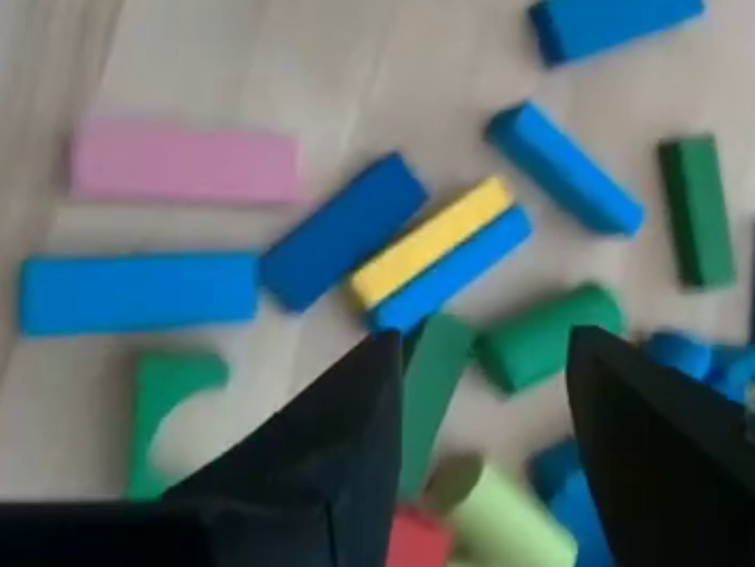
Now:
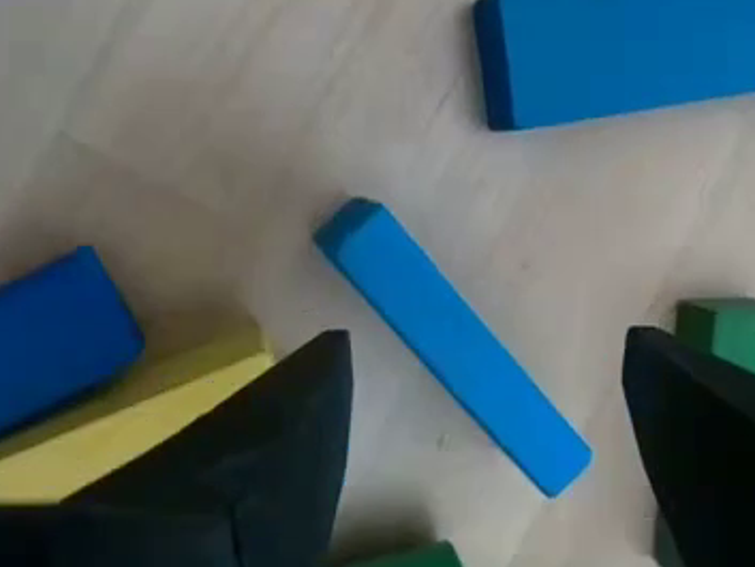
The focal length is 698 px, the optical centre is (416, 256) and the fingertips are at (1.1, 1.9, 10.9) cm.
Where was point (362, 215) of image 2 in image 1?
[514, 114]
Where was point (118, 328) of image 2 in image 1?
[420, 185]
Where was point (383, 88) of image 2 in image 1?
[496, 56]
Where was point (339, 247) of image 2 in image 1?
[509, 130]
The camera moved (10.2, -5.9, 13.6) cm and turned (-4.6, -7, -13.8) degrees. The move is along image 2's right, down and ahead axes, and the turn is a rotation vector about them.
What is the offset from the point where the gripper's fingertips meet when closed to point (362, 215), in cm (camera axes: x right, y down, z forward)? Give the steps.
Match in image 1: (514, 114)
Lens distortion: small
Corrected for the turn = (514, 114) rotated by (4.6, 7, 13.8) degrees = (645, 90)
Shift in x = 645 - 362 = 283 px
Pixels from centre = 645 - 416 = 229 px
Depth = (focal length * move right - pixels from centre * move ahead) / shift = (698 * 10.2 - 229 * 13.6) / 283 = (7119.6 - 3114.4) / 283 = 4005.2 / 283 = 14.2 cm
Right of the camera = (x - centre x) * depth / focal length = (362 - 416) * 14.2 / 698 = -1.1 cm
Down from the camera = (y - centre y) * depth / focal length = (215 - 256) * 14.2 / 698 = -0.8 cm
From the fingertips = (right, down, depth) - fingertips = (-1.1, -0.8, 14.2) - (1.1, 1.9, 10.9) = (-2.2, -2.7, 3.3) cm
Between the fingers? no
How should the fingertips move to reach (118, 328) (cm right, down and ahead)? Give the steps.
Match in image 1: (420, 185)
Lens distortion: small
Corrected for the turn = (420, 185) rotated by (4.6, 7, 13.8) degrees = (530, 141)
Shift in x = 530 - 118 = 412 px
Pixels from centre = 530 - 416 = 114 px
Depth = (focal length * move right - pixels from centre * move ahead) / shift = (698 * 10.2 - 114 * 13.6) / 412 = (7119.6 - 1550.4) / 412 = 5569.2 / 412 = 13.5 cm
Right of the camera = (x - centre x) * depth / focal length = (118 - 416) * 13.5 / 698 = -5.8 cm
Down from the camera = (y - centre y) * depth / focal length = (328 - 256) * 13.5 / 698 = 1.4 cm
From the fingertips = (right, down, depth) - fingertips = (-5.8, 1.4, 13.5) - (1.1, 1.9, 10.9) = (-6.9, -0.5, 2.6) cm
Between the fingers? no
